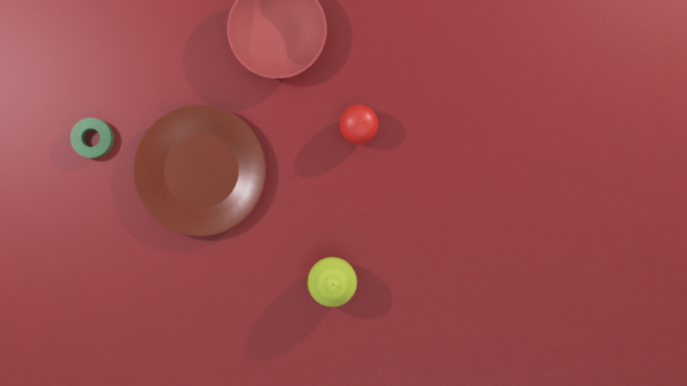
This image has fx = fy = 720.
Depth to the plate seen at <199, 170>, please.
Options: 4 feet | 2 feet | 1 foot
4 feet
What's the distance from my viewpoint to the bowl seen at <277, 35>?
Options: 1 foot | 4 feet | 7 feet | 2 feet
4 feet
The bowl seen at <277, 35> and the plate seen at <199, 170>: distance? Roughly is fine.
1 foot.
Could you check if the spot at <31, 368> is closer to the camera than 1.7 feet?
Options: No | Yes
No
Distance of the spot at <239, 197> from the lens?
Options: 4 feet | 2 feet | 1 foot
4 feet
